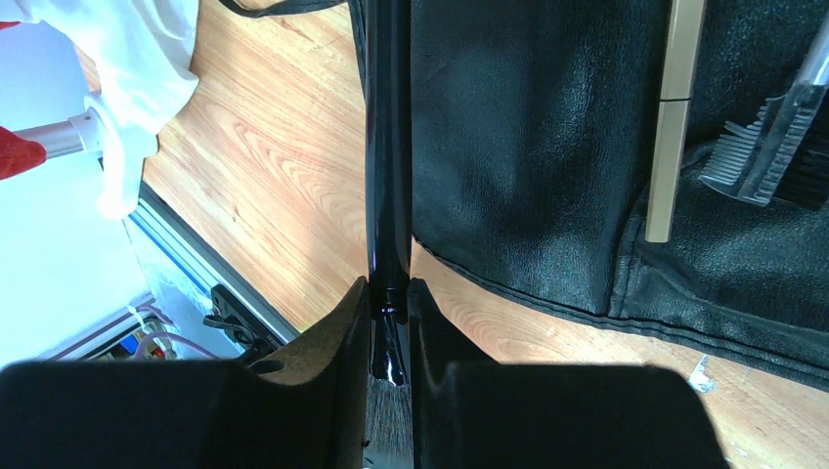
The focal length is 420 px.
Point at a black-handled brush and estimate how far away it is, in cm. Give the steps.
Location: (387, 351)
Edge pixels: (367, 233), (411, 233)
Size in the image = 411 - 367 = 44 px
Actual size ≈ 1.4 cm
Distance = focal length × actual size / size in the image = 420 × 1.4 / 44 = 13.4 cm
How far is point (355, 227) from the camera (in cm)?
23.0
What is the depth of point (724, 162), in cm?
10.4
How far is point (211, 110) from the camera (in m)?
0.26
